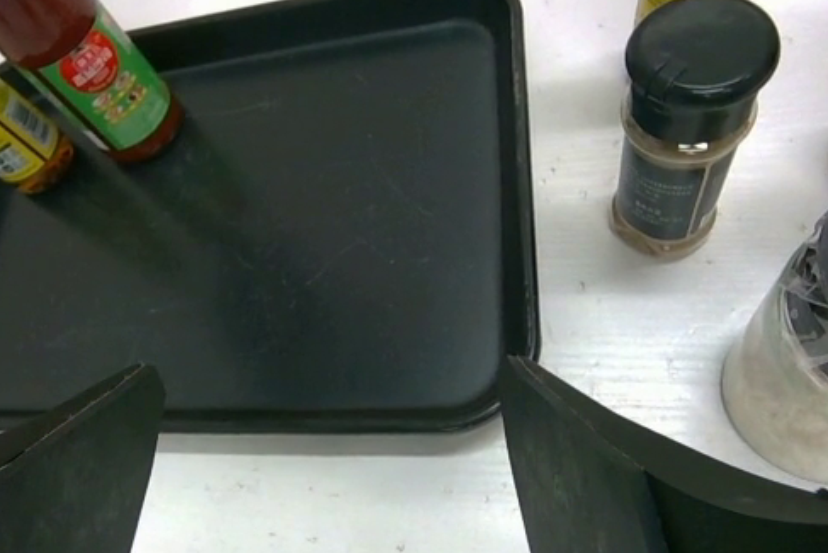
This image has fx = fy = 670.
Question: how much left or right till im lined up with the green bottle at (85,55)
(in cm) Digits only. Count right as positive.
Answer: -11.9

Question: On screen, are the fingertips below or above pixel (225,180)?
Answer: below

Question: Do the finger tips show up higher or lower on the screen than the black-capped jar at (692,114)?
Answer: lower

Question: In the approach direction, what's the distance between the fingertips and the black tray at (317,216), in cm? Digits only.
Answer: 16.1

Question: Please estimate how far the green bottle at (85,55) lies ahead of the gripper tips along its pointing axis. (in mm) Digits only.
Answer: 207

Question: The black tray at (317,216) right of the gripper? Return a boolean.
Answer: false

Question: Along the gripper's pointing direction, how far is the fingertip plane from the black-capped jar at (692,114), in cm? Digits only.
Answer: 8.4

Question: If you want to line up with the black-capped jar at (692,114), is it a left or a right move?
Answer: right

